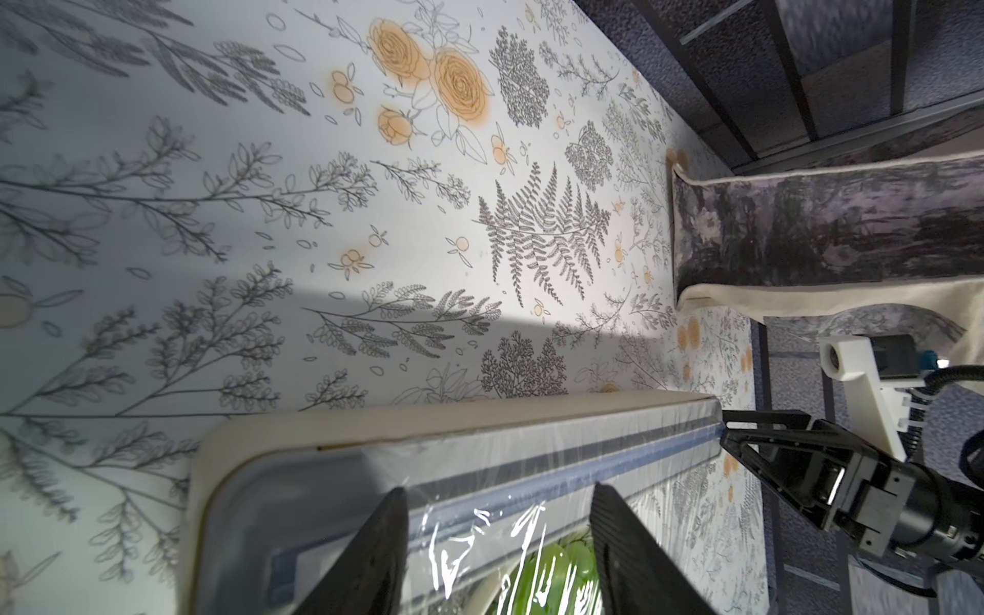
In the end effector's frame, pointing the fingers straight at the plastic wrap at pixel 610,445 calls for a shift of 5.8 cm right and 5.2 cm down.
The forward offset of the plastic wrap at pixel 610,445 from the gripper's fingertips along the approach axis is 6.6 cm.
